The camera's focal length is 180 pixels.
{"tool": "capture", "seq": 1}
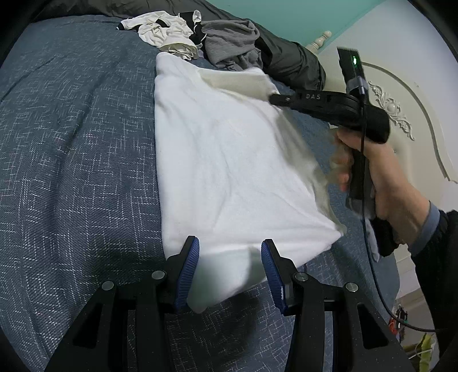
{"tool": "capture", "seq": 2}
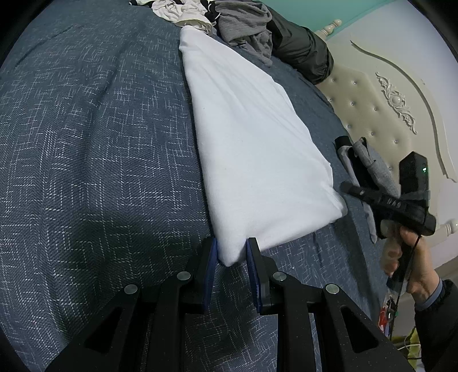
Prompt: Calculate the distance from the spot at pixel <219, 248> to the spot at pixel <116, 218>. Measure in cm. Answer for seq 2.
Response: About 6.7 cm.

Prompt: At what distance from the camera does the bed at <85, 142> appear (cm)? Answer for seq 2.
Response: Approximately 7.7 cm.

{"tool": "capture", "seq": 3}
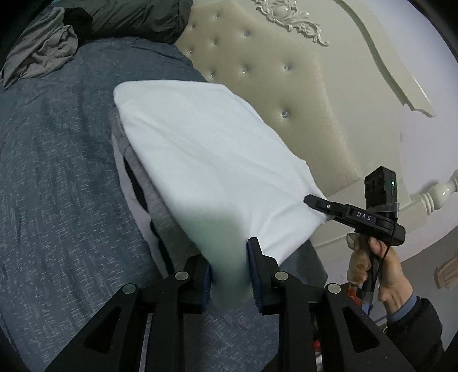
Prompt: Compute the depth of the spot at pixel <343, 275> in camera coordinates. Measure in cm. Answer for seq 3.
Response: It's about 50.8 cm away.

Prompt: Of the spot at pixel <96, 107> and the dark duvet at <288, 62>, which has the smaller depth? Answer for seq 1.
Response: Should be the spot at pixel <96, 107>.

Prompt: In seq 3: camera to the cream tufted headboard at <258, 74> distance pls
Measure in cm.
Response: Close to 40.8 cm.

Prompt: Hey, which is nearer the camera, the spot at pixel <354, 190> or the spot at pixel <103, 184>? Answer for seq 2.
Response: The spot at pixel <103, 184> is closer to the camera.

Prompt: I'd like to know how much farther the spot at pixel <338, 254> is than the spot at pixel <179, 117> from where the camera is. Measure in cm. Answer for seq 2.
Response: Just about 11.6 cm.

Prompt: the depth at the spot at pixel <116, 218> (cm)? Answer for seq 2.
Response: That's 8.3 cm.

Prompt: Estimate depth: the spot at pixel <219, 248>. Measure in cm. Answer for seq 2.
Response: Its depth is about 11.6 cm.

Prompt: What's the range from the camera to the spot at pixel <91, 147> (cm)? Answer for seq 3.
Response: Roughly 24.3 cm.

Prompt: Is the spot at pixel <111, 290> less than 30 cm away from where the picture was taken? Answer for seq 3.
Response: Yes.

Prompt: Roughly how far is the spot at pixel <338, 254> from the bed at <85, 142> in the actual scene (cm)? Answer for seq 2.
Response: They're about 34.5 cm apart.

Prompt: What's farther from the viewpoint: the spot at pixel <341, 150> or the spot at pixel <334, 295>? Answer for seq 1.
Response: The spot at pixel <341, 150> is further.

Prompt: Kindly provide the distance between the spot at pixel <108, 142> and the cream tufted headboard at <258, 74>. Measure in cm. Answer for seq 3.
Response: Close to 41.6 cm.

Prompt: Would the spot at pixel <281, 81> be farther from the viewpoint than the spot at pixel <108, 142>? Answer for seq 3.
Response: Yes.

